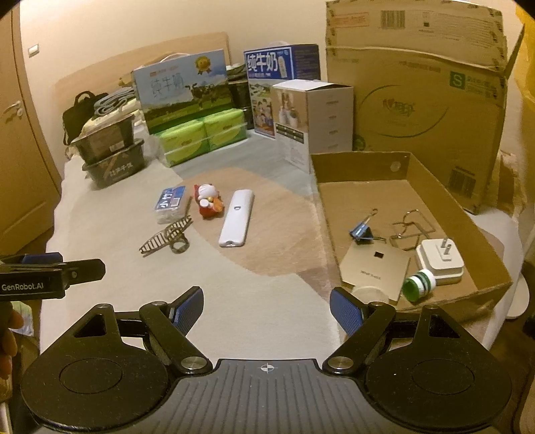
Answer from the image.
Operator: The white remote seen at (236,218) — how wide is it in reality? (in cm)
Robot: Best guess: 4.0 cm.
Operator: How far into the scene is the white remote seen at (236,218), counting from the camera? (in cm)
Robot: It's about 40.2 cm away.
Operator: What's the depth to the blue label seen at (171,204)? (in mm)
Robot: Close to 426 mm.
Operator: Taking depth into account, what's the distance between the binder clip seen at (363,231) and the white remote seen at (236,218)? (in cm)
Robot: Estimated: 19.7 cm.
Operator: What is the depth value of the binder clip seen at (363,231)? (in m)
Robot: Around 0.321 m.
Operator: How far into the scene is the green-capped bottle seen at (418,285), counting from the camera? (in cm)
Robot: 24.1 cm from the camera.
